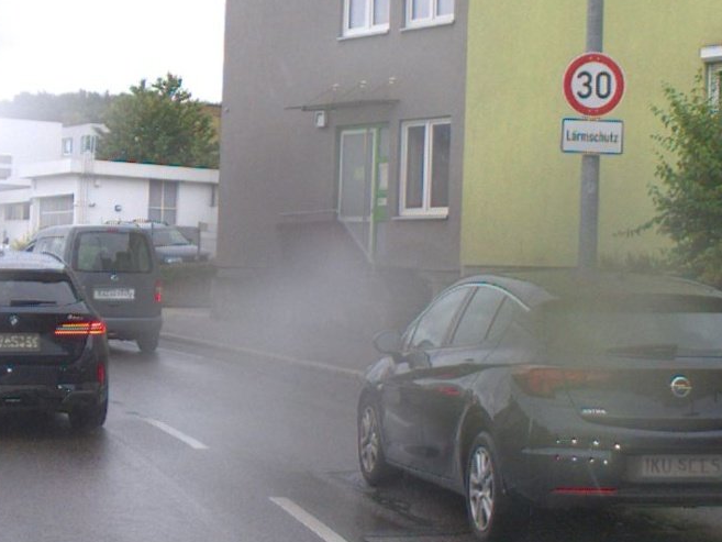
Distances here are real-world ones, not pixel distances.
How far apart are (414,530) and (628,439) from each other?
1.79m

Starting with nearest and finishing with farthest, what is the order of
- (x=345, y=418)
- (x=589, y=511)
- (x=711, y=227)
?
(x=589, y=511) → (x=345, y=418) → (x=711, y=227)

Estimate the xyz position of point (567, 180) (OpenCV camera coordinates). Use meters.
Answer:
(2.88, -1.20, 25.13)

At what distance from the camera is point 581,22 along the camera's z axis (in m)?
25.1

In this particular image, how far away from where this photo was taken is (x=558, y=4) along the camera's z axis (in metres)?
25.4

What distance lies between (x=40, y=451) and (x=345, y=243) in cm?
1650

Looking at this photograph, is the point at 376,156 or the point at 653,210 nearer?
the point at 653,210

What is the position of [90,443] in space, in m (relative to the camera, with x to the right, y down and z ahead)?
(-2.21, 1.34, 14.36)

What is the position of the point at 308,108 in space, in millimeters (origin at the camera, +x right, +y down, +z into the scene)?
(-990, -2875, 32981)

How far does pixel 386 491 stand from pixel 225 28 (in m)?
25.0

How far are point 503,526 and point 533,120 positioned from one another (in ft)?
54.7

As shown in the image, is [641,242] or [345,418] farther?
[641,242]

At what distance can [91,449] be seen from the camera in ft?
46.5

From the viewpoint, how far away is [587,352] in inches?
355

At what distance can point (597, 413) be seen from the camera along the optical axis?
8991mm

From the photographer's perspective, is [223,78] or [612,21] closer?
[612,21]

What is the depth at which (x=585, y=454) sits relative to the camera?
8978mm

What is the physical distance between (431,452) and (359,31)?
22.7 m

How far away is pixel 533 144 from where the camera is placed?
84.2 ft

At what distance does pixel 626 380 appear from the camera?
900 cm

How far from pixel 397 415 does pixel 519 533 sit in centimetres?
312

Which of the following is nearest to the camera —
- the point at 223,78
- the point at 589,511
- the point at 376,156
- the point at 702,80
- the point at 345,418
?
the point at 589,511

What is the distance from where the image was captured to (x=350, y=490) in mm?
11834
